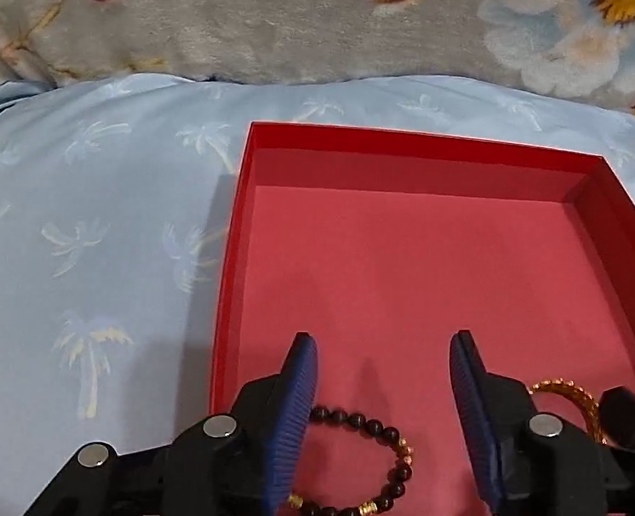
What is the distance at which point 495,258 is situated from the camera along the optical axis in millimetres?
253

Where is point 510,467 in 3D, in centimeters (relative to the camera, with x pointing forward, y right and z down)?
(6.7, 3.3, 3.9)

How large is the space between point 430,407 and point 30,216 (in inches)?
10.25

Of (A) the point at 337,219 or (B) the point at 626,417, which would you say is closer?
(B) the point at 626,417

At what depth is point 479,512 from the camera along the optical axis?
0.16 m

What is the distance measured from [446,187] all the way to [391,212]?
4.3 centimetres

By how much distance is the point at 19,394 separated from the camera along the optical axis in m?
0.17

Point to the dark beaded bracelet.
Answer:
[367,468]

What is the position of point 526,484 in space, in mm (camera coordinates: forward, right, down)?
(64, 35, 41)

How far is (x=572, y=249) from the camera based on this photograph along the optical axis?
0.855ft

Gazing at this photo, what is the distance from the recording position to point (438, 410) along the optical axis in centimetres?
19.3

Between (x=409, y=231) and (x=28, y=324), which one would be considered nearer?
(x=28, y=324)

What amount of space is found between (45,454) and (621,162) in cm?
43.3

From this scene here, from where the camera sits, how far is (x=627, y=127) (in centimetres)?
34.6

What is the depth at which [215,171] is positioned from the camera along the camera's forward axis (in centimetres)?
27.4

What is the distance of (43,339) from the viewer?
0.19 m

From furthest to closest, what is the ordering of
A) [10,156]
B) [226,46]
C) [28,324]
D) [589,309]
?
1. [226,46]
2. [10,156]
3. [589,309]
4. [28,324]

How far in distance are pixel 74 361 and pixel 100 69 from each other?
30.3 centimetres

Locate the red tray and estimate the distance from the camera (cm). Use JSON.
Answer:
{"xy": [631, 221], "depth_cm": 22.4}
